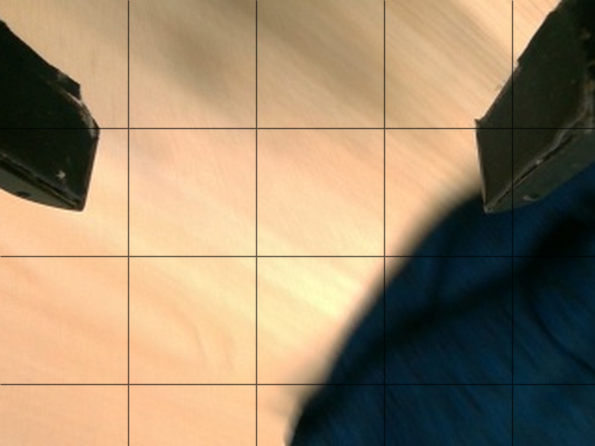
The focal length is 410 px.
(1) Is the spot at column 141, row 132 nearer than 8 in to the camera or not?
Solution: yes
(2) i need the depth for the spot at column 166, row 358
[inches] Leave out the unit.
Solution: 7.2
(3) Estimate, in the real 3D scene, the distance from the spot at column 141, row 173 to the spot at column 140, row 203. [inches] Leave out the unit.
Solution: 0.5
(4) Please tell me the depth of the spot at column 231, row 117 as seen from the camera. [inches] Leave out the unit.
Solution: 5.3
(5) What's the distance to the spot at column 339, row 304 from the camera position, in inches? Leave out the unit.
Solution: 6.5
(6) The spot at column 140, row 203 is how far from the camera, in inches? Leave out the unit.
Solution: 5.9
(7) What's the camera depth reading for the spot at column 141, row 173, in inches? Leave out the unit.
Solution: 5.7
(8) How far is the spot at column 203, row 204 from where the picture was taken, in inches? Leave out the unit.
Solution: 5.9
